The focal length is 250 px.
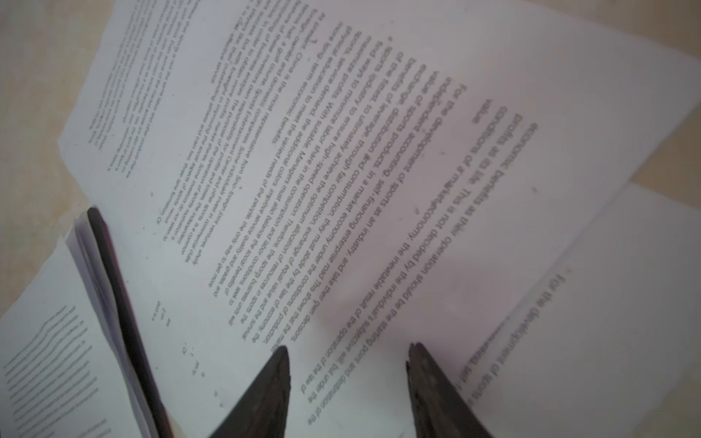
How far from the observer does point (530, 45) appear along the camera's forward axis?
83 millimetres

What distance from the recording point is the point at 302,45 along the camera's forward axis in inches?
4.58

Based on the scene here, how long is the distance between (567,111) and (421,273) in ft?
0.228

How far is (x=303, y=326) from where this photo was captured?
115mm

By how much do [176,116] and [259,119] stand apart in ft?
0.211

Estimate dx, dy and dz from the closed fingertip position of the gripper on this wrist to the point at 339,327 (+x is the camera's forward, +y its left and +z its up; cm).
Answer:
(1.3, 0.3, 0.6)

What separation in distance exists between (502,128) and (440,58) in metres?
0.035

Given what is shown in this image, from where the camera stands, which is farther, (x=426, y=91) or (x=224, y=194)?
(x=224, y=194)

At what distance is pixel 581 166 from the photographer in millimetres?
78

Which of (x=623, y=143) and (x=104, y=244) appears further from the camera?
(x=104, y=244)

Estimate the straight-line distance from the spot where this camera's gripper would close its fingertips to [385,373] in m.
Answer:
0.019

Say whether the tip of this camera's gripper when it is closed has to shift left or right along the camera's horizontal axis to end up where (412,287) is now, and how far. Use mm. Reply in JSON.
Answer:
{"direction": "right", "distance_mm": 26}

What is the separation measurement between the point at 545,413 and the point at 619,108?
93mm

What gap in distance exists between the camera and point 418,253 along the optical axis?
9.6 centimetres

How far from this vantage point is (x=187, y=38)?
0.479 ft

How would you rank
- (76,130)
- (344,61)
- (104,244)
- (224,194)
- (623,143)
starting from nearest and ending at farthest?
(623,143)
(344,61)
(224,194)
(104,244)
(76,130)

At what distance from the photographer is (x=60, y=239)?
18.8 centimetres

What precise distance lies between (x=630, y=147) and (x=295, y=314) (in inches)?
5.24

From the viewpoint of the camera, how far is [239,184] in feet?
0.425

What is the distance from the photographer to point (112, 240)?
6.78 inches

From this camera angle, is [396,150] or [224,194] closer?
[396,150]

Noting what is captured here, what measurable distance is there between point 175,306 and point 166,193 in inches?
2.54

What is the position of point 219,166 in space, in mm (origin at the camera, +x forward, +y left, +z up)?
(135, 71, 27)

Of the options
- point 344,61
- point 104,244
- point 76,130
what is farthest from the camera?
point 76,130

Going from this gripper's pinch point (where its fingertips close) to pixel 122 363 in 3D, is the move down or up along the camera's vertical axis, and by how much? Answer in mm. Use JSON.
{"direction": "down", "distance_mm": 35}

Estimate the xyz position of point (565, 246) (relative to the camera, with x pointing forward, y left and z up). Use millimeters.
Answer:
(79, -70, -8)

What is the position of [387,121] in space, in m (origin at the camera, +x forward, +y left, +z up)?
(0.101, -0.016, 0.038)
